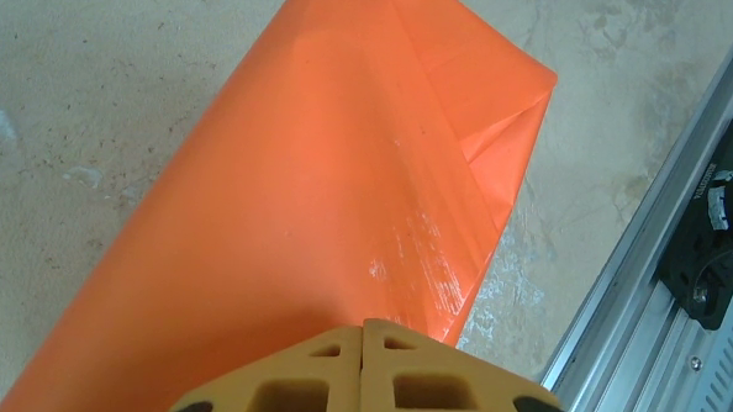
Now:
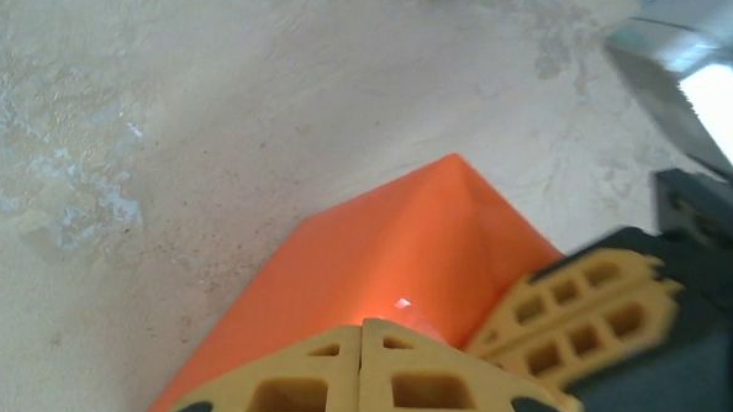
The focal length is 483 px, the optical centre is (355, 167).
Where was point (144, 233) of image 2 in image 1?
[20, 148]
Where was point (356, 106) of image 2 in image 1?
out of view
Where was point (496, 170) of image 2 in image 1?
hidden
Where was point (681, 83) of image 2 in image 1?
moved
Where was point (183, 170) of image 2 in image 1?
[58, 66]
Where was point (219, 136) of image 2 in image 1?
[99, 19]
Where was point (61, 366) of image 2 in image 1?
out of view
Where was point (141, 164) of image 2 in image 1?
out of view
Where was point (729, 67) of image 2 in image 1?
moved
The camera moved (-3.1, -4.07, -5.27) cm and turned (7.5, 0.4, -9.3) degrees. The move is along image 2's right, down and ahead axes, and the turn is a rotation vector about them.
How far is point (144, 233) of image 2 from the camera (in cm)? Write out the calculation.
Match in image 1: (20, 148)
Lens distortion: small
Without the rotation = (20, 148) rotated by (-7.5, -0.4, 9.3) degrees = (19, 157)
Shift in x = 19 - 144 = -125 px
Pixels from centre = 19 - 355 = -336 px
Depth = (focal length × move right - pixels from centre × move ahead) / shift = (483 × (-3.1) - (-336) × (-5.27)) / (-125) = (-1497.3 - 1770.72) / (-125) = -3268.02 / (-125) = 26.1 cm
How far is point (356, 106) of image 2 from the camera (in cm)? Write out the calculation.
Match in image 1: out of view, so can't triangulate
Estimated depth ≈ 33.6 cm
